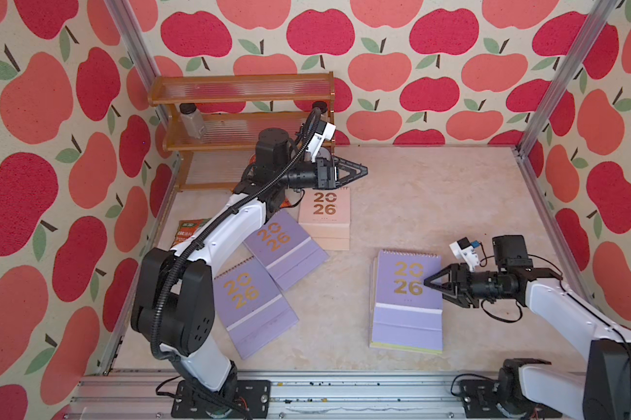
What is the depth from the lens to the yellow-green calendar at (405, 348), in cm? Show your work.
Physical size ≈ 16.3 cm
Opposite edges: (368, 344), (442, 351)
Apparent size = sqrt((442 - 368)^2 + (351 - 344)^2) = 74 px
Focal length ≈ 360 px
Depth = focal length * physical size / apparent size = 360 * 16.3 / 74 = 79.3 cm
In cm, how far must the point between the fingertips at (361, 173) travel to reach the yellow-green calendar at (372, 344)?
38.6
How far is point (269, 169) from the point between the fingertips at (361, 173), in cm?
20.2
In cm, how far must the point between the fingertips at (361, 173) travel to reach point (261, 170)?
21.3
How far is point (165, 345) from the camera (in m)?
0.48
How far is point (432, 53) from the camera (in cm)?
102.1
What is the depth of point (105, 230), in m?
0.86
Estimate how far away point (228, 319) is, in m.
0.86
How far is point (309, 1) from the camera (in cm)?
91.0
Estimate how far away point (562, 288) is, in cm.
58.9
